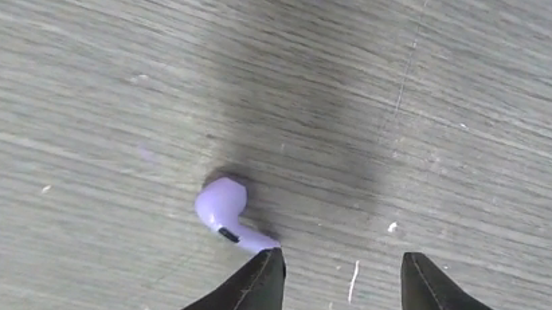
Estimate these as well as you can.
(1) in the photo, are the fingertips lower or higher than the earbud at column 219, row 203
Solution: lower
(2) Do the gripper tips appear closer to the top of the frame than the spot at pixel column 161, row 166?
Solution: no
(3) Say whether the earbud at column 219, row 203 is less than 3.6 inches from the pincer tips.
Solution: yes
